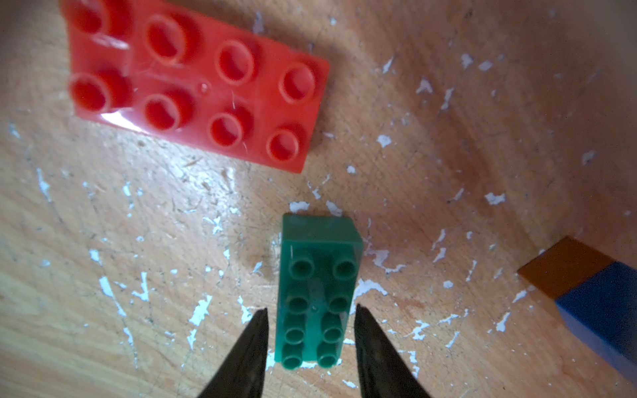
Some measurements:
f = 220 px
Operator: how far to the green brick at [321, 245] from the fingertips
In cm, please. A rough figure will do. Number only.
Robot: 4
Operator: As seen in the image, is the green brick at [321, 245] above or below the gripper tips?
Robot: above
